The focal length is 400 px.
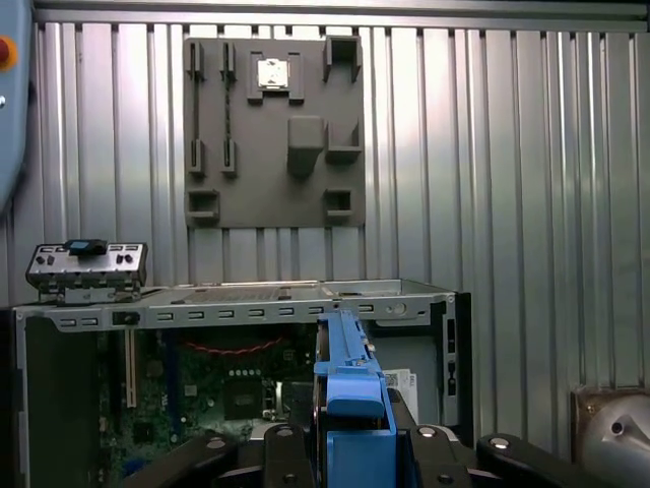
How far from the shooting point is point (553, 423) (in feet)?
1.643

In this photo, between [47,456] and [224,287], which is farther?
[224,287]

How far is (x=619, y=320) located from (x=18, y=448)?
2.097 ft

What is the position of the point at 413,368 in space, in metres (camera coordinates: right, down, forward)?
(0.071, 0.095, 0.321)

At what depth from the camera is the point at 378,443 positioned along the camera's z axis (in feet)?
0.386

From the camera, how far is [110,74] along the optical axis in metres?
0.457

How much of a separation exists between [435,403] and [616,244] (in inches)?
14.39

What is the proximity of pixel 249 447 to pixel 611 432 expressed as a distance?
21.13 inches

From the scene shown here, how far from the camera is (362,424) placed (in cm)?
12.3

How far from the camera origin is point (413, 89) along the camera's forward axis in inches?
19.19

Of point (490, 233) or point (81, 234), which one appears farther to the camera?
point (490, 233)

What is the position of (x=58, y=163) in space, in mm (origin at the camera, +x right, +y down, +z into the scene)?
(-303, -98, 451)

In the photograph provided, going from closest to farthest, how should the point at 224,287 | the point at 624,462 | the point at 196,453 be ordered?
the point at 196,453, the point at 224,287, the point at 624,462

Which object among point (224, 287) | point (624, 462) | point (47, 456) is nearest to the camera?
point (47, 456)

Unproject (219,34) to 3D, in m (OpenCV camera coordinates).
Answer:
(-0.124, -0.253, 0.468)

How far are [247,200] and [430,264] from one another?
23.1 centimetres

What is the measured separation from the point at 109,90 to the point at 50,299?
0.257 m

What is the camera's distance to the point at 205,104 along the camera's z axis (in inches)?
17.90

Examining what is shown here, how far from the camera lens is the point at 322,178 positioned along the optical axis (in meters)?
0.469

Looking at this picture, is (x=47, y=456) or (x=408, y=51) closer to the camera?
(x=47, y=456)

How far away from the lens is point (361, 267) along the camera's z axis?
0.481m

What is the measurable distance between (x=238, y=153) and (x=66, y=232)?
215mm

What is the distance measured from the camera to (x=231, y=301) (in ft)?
1.004
